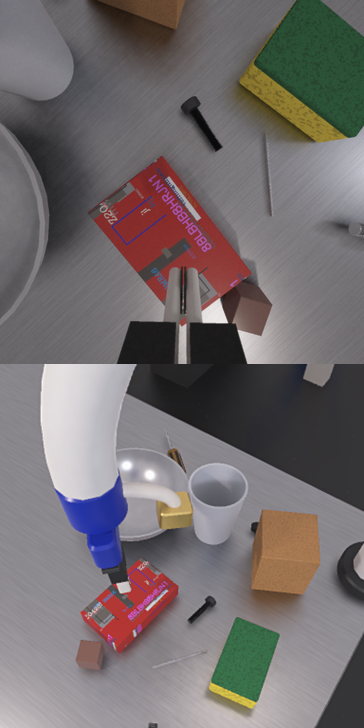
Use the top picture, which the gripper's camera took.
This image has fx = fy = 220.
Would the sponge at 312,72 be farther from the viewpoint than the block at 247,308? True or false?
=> false
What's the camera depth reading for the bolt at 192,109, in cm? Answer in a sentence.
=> The bolt at 192,109 is at a depth of 17.0 cm.
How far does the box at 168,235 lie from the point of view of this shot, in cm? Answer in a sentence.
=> In this image, the depth of the box at 168,235 is roughly 16.1 cm.
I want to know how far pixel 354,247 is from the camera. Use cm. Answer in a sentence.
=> The camera sees pixel 354,247 at a depth of 19.8 cm.
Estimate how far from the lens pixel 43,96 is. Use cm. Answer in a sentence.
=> Measured from the camera, pixel 43,96 is 16.4 cm away.
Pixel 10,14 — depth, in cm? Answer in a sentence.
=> Looking through the camera, pixel 10,14 is about 9.5 cm away.
